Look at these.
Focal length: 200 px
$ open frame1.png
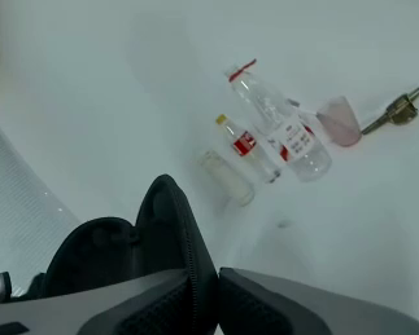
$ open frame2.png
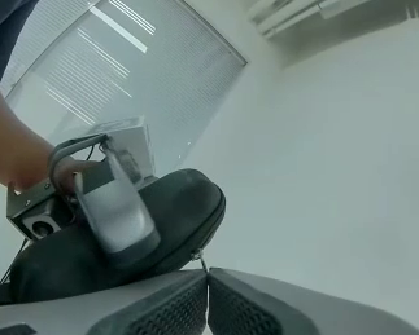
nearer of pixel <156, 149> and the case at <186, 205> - The case at <186, 205>
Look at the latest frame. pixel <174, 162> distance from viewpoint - 127.3 cm
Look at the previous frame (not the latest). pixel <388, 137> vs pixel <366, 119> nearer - Pixel <388, 137>
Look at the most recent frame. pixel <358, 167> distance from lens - 59.6 cm
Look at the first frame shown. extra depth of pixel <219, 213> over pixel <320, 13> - 44.5 cm
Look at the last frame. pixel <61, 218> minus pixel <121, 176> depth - 3.0 cm
